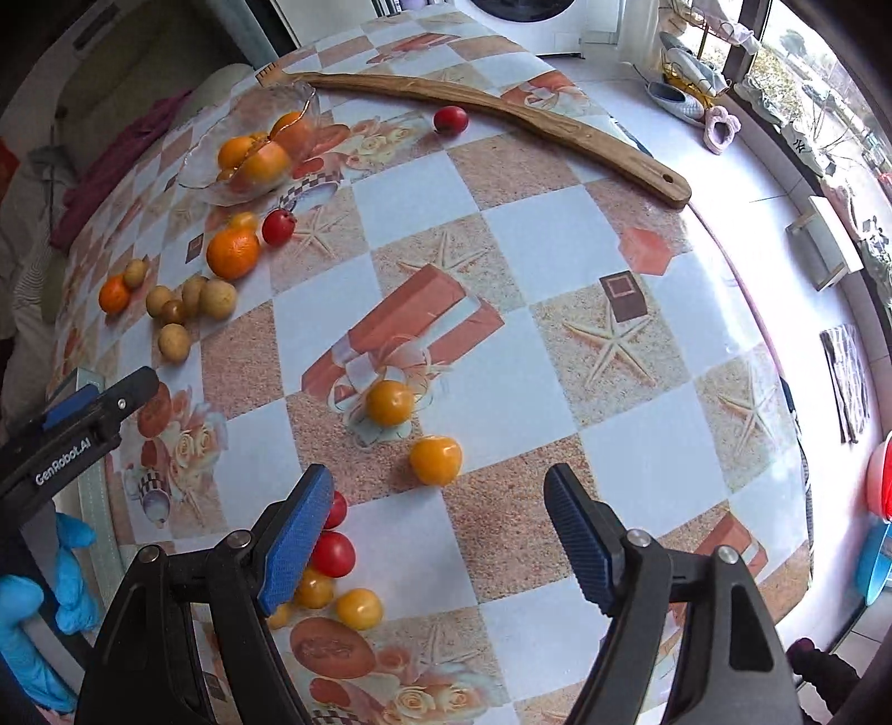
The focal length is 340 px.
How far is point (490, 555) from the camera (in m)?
0.136
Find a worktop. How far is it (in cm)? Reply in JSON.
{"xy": [557, 251], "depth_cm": 15.9}
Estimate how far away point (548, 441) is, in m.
0.142
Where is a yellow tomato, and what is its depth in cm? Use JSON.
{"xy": [435, 459], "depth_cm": 13.4}
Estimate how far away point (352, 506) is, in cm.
15.2
